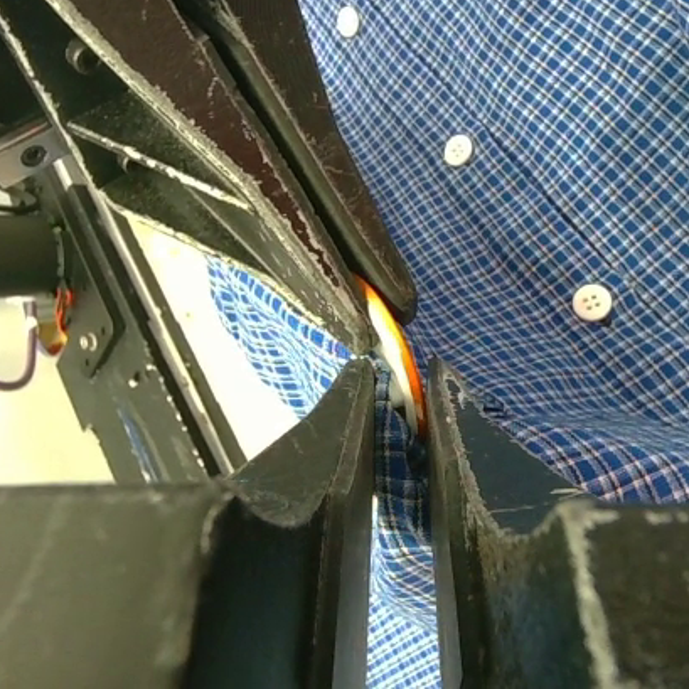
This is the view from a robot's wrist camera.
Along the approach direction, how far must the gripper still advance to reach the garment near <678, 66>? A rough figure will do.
11 cm from the fingertips.
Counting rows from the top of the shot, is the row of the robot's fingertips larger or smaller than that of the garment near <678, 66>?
The row number is larger for the robot's fingertips.
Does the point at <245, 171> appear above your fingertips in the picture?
Yes.
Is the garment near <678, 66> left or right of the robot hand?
Confirmed: right.
